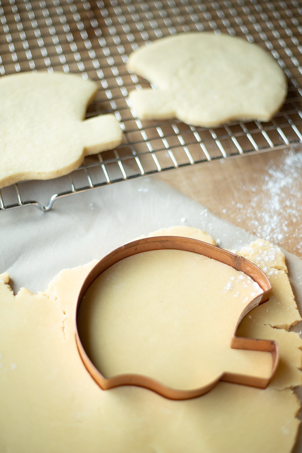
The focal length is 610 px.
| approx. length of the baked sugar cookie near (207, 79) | 9.9 cm |
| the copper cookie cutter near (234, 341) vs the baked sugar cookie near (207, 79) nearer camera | The copper cookie cutter |
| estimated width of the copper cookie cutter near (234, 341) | 9.7 cm |
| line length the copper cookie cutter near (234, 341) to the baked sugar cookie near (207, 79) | 17.6 cm |
